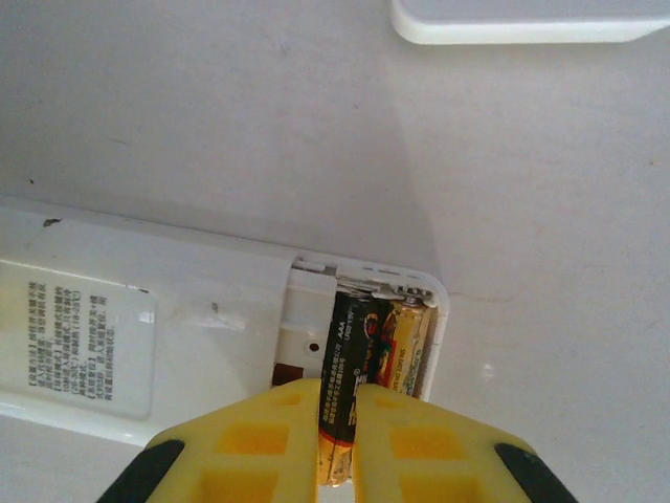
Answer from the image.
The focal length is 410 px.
### depth from camera for the point at [412, 327]
In centimetres, please.
8.9

### The point at [351, 333] is how far from the point at [599, 464] (centimetres)?
7.5

### dist the point at [185, 225] to the point at [587, 366] (centimetres)?
10.4

### distance camera the point at [587, 366]
In centimetres, please.
9.9

### Estimate the true distance between the point at [412, 327] and the point at [656, 367]. In centimetres, please.
6.2

### Camera distance of the point at [185, 225] (centimetres)?
10.1

